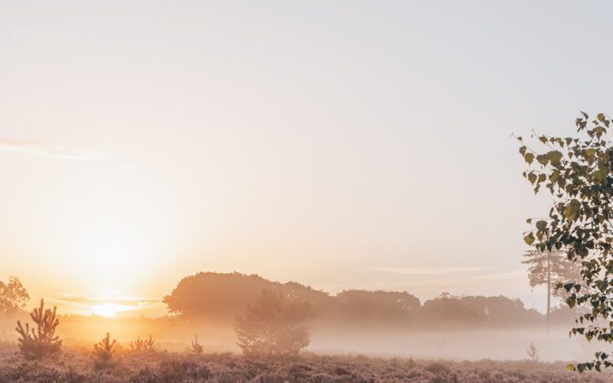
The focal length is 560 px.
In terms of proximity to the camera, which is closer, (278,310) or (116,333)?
(278,310)

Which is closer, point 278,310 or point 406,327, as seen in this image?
point 278,310

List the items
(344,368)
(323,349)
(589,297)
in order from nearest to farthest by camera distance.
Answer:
1. (589,297)
2. (344,368)
3. (323,349)

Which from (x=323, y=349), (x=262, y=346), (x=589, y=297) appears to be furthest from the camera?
(x=323, y=349)

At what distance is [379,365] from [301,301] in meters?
20.8

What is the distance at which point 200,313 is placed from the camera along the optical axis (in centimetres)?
6591

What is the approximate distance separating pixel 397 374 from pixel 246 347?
2463 cm

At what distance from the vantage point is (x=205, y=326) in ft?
216

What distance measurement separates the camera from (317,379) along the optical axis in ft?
70.1

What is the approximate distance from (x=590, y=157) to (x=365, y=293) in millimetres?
72214

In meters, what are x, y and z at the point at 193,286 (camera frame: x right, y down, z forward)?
(-13.98, 11.61, 67.10)

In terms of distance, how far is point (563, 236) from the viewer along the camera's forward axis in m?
7.62

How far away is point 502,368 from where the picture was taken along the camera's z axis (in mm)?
31522

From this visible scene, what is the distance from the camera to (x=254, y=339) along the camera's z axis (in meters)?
45.9

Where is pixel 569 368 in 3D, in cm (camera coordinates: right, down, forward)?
(323, 219, 747)

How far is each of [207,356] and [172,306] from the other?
124ft

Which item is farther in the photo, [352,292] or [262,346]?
[352,292]

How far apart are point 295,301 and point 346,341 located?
2825 cm

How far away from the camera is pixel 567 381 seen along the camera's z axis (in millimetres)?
23583

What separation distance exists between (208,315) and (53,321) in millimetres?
40968

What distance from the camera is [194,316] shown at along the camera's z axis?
66.2m

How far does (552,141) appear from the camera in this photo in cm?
795

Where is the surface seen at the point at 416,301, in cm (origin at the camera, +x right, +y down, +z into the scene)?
(1481, 1515, 7969)
